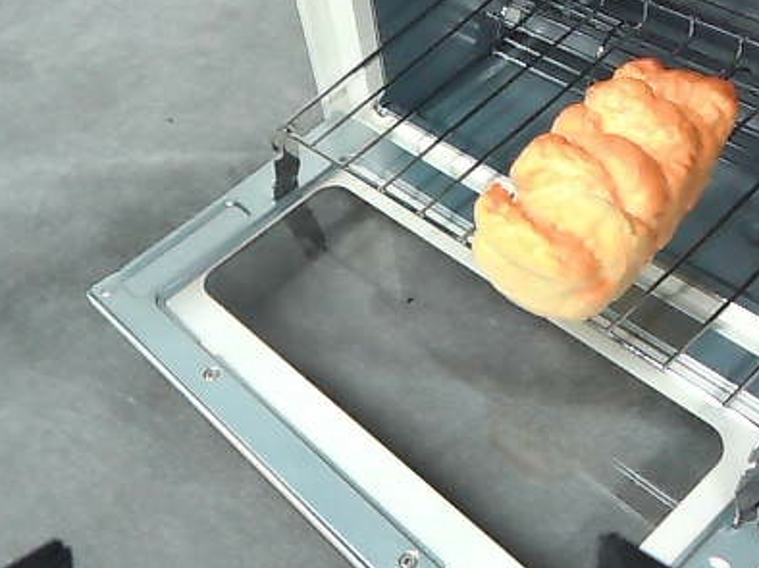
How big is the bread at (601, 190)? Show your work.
Real span ≈ 10.3 cm
Endpoints: (504, 294), (709, 77)
Span in the image = √((709 - 504)² + (294 - 77)²) = 299 px
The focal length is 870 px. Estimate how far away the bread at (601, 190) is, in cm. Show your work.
Distance = focal length × real span / span in the image = 870 × 10.3 / 299 = 30.0 cm
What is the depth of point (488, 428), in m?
0.377
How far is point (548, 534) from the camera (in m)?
0.345
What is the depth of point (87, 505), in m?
0.391
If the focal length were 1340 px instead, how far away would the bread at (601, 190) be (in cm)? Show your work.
Distance = focal length × real span / span in the image = 1340 × 10.3 / 299 = 46.2 cm
